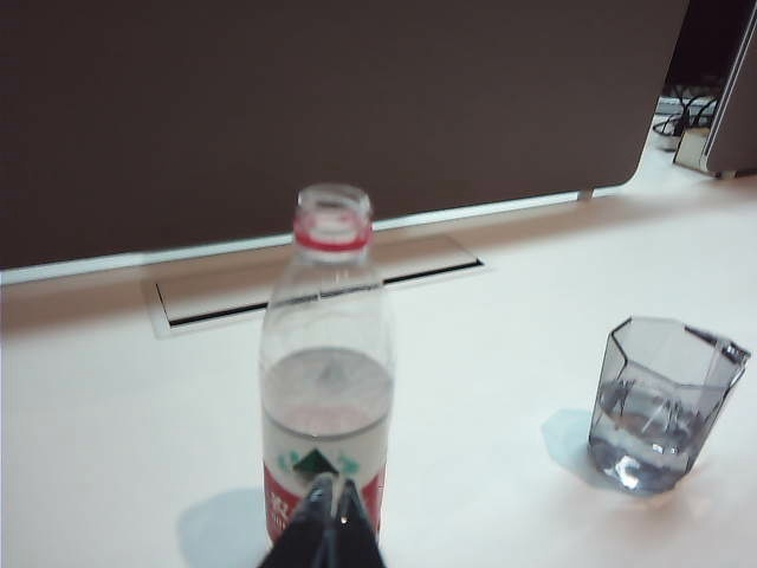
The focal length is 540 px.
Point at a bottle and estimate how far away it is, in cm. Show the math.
Position in the image: (327, 349)
Opposite edges: (260, 364), (392, 358)
Apparent span = sqrt((392 - 260)**2 + (364 - 358)**2) = 132 px
Real span ~ 5.9 cm
Distance from the camera = focal length * real span / apparent span = 540 * 5.9 / 132 = 24.1 cm
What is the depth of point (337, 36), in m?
0.57
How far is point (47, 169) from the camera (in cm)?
51.3
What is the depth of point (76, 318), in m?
0.52
